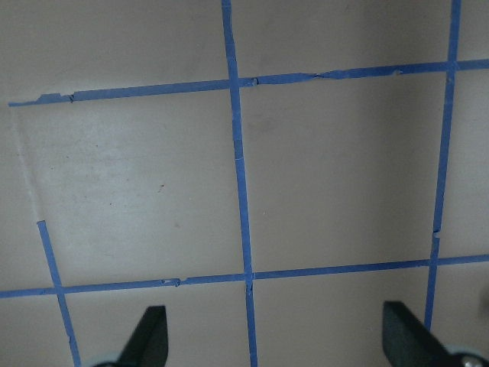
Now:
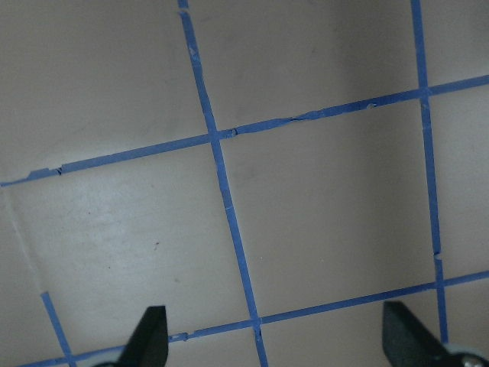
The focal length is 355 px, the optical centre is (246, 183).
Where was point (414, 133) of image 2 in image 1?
[435, 107]
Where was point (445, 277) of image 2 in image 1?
[439, 256]
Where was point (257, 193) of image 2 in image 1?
[269, 147]
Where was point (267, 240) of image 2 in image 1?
[272, 197]
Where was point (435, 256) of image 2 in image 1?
[434, 234]
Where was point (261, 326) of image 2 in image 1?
[254, 281]
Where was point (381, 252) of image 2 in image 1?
[382, 223]
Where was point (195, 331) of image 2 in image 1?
[188, 278]
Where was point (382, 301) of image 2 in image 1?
[375, 272]
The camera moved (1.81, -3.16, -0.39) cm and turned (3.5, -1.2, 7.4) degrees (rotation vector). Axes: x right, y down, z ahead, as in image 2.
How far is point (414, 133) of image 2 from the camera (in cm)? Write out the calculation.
Match in image 1: (435, 107)
Lens distortion: small
Without the rotation = (435, 107) rotated by (-3.5, 1.2, -7.4) degrees = (432, 105)
Shift in y = 105 - 133 = -28 px
Pixels from centre = 105 - 183 = -78 px
Depth = (focal length · move down - pixels from centre · move ahead) / shift = (355 · (-3.16) - (-78) · (-0.39)) / (-28) = (-1121.8 - 30.42) / (-28) = -1152.22 / (-28) = 41.2 cm
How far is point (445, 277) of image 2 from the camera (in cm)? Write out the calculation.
Match in image 1: (439, 256)
Lens distortion: small
Without the rotation = (439, 256) rotated by (-3.5, 1.2, -7.4) degrees = (461, 253)
Shift in y = 253 - 277 = -24 px
Pixels from centre = 253 - 183 = 70 px
Depth = (focal length · move down - pixels from centre · move ahead) / shift = (355 · (-3.16) - 70 · (-0.39)) / (-24) = (-1121.8 - (-27.3)) / (-24) = -1094.5 / (-24) = 45.6 cm
